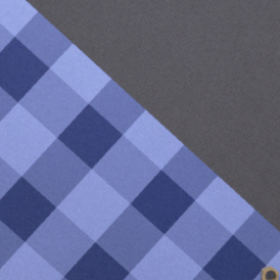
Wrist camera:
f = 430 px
Q: How far from the nut at x=274, y=278 is the point at x=172, y=105?
1. 171.9cm 2. 121.8cm 3. 86.2cm
A: 3
Q: How far from the point at x=275, y=240 is the point at x=258, y=85?
1. 160.2cm 2. 49.0cm 3. 88.6cm 4. 27.1cm
A: 3
Q: How far from the point at x=143, y=174 is the point at x=76, y=149?
1. 4.3cm 2. 6.9cm
A: 1
Q: How far from the point at x=37, y=61 is the point at x=115, y=209?
1. 9.9cm 2. 16.3cm
A: 1
Q: How far away does the nut at x=274, y=278 sit from the point where this was shot?
1. 24.8cm 2. 42.9cm
A: 1
Q: Camera-wise, the point at x=258, y=85 or the point at x=275, y=240, which is closer?
1. the point at x=258, y=85 2. the point at x=275, y=240
A: 2
